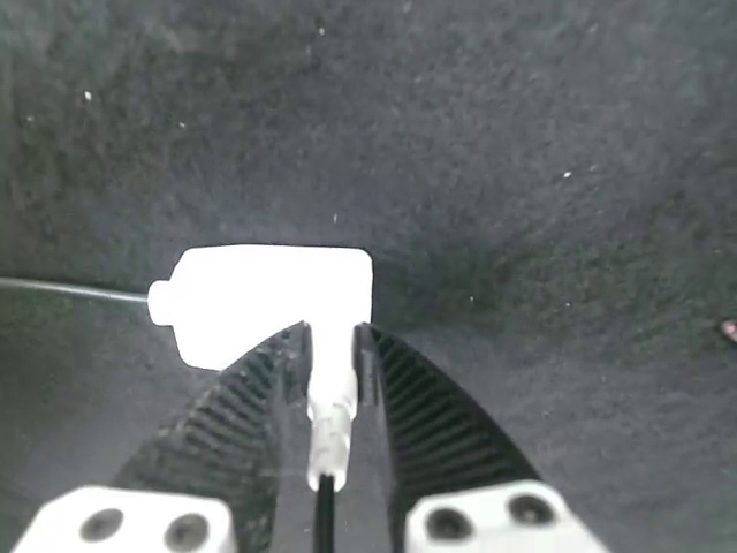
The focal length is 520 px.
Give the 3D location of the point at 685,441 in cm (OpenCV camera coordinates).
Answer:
(10.1, 5.4, 16.3)

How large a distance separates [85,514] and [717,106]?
0.131 metres

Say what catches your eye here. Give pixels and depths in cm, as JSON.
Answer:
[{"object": "white socket block", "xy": [271, 294], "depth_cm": 13.6}, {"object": "white plug", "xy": [332, 386], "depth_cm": 12.2}, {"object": "black desk", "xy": [553, 138], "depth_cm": 10.9}]

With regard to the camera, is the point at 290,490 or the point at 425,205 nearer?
the point at 425,205

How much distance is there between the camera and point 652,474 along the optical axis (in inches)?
6.86

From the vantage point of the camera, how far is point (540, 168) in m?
0.113

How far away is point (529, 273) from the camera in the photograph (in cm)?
13.0

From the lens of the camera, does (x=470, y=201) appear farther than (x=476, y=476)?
Yes

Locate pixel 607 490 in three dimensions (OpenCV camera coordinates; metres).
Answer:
(0.085, 0.077, 0.182)

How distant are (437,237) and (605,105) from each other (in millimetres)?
45

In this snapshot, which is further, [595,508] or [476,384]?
[595,508]

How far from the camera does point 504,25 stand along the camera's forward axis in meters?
0.097

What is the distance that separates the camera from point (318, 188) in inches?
4.80

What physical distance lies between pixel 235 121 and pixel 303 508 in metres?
0.161

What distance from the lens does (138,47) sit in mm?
106

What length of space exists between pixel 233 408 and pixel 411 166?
0.207ft

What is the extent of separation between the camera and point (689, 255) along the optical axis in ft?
0.401

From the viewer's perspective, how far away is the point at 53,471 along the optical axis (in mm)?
214
